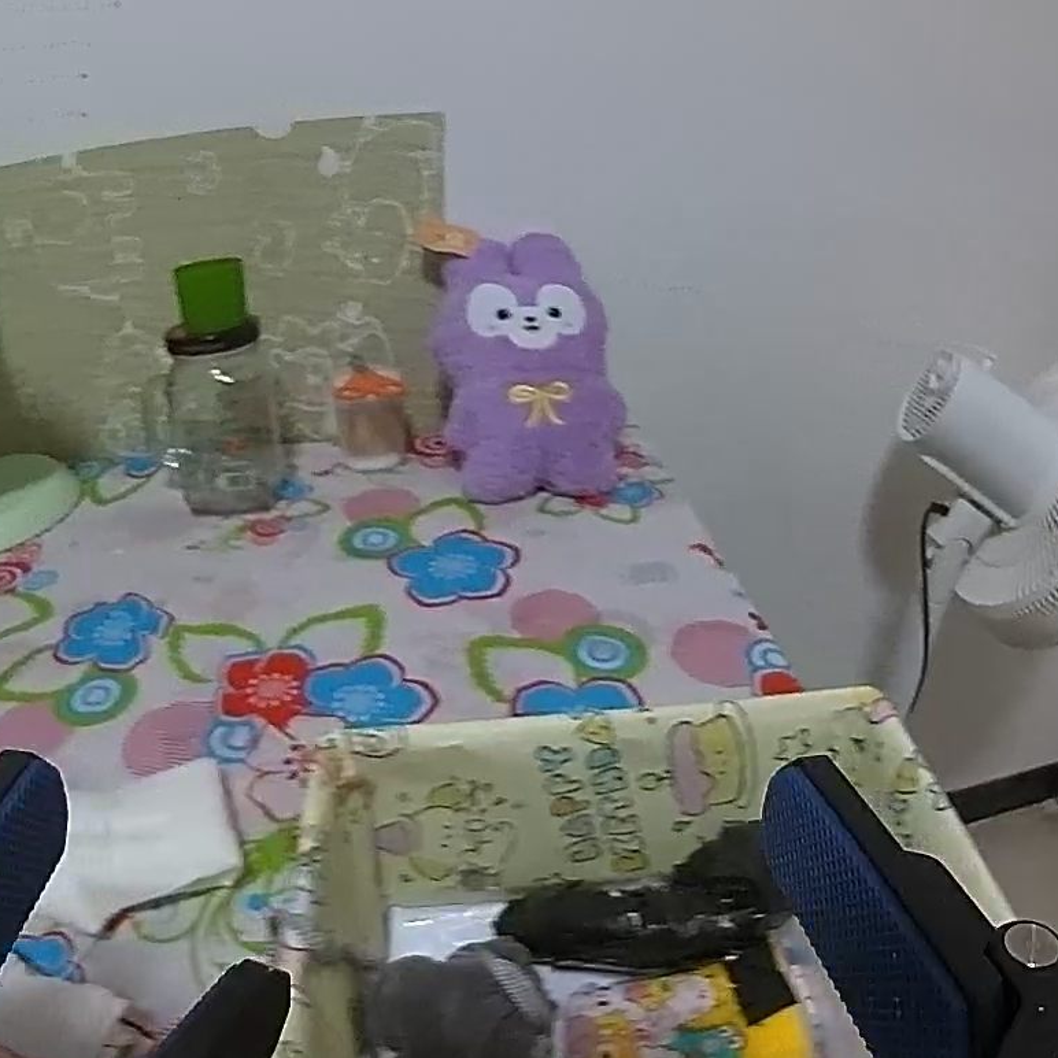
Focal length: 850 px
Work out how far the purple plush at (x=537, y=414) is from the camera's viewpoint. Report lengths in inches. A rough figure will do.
roughly 24 in

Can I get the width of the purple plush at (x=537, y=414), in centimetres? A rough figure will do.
roughly 12 cm

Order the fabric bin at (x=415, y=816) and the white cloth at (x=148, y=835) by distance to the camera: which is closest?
the fabric bin

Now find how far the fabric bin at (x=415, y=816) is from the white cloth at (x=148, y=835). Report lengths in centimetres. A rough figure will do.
roughly 12 cm

